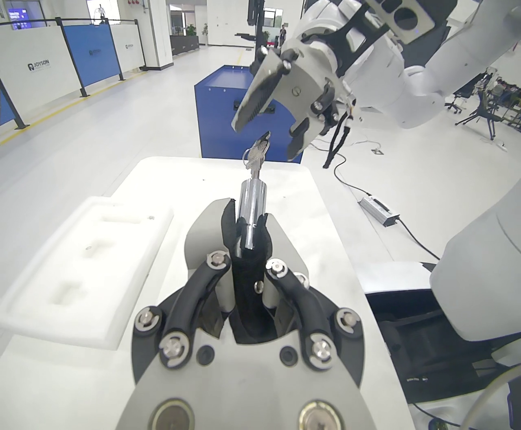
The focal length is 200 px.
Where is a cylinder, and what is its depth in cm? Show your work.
Position in the image: (252, 203)
Endpoints: (238, 212), (261, 214)
Span in pixels = √((261 − 238)² + (214 − 212)²) = 23 px
Actual span ≈ 1.5 cm
Depth = focal length × actual span ÷ span in pixels = 200 × 1.5 ÷ 23 = 13.0 cm
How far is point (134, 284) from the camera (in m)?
0.32
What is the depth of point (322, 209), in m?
0.54
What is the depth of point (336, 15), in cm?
22.8
